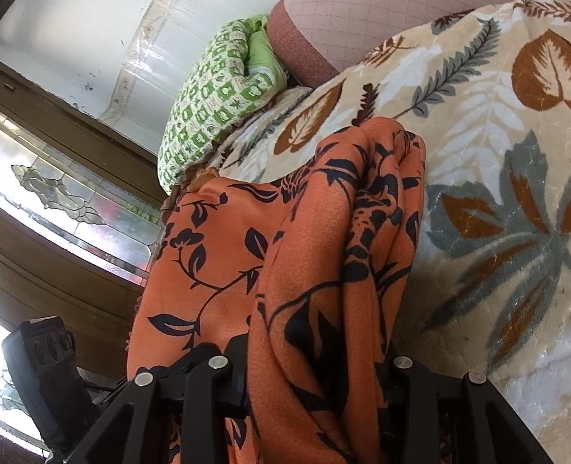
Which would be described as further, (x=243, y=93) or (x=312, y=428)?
(x=243, y=93)

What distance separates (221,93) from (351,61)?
0.284 m

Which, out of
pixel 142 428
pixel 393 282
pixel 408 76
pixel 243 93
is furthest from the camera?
pixel 243 93

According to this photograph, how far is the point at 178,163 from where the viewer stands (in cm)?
65.9

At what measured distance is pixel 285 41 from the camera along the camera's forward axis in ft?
1.501

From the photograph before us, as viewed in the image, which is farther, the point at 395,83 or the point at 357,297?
the point at 395,83

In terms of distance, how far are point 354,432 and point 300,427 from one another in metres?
0.018

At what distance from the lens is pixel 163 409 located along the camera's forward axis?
64mm

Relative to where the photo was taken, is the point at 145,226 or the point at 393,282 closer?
the point at 393,282

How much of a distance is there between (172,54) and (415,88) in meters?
0.925

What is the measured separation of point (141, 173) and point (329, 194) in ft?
4.292

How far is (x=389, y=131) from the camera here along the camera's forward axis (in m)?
0.117

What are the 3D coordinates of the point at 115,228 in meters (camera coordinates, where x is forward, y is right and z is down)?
(0.991, -0.783, -0.026)

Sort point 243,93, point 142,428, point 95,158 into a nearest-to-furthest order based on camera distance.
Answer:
point 142,428, point 243,93, point 95,158

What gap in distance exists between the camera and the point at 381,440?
5.6 cm

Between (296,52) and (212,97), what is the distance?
0.694 ft

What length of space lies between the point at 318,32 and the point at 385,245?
51.3cm

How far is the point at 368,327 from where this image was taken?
7.1cm

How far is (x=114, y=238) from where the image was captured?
980 mm

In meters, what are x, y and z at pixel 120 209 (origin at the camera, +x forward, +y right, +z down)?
(1.022, -0.781, -0.117)

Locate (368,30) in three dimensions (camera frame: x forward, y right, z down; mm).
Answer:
(357, 146, -388)

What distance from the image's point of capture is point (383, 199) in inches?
3.91

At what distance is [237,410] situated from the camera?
0.066 metres
